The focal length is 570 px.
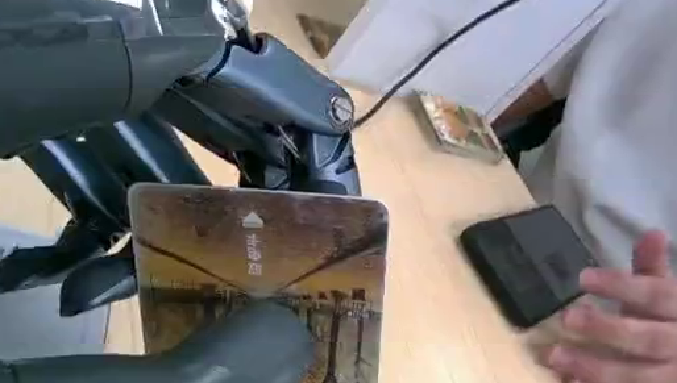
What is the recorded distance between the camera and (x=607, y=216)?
568 millimetres

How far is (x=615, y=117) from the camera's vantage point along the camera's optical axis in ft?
1.866

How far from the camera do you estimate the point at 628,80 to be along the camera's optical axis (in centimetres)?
56.0

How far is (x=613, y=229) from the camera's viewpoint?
0.566 metres

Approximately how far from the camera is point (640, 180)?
1.783ft

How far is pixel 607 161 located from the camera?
0.567m

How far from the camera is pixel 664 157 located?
530 mm

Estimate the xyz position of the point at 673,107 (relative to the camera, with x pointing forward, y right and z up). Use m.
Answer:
(0.525, 0.300, 0.075)

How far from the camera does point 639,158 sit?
547mm

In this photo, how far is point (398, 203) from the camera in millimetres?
384

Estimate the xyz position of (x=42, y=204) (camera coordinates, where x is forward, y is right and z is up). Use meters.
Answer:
(0.229, -0.124, -0.006)
